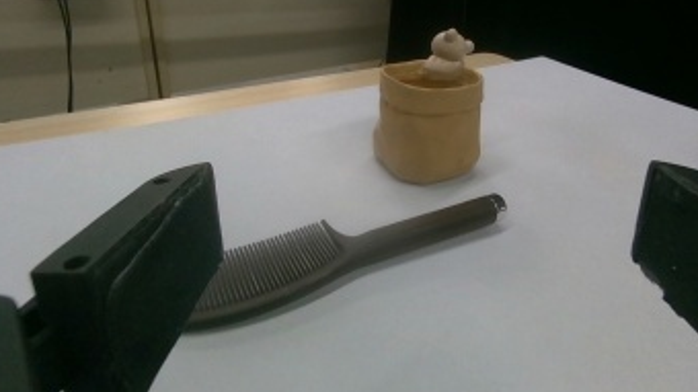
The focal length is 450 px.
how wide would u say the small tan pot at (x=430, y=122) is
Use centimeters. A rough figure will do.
roughly 8 centimeters
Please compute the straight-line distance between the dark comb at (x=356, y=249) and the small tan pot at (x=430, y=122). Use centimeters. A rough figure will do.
Just about 11 centimeters.
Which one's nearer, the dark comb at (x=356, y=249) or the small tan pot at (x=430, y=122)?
The closer one is the dark comb.
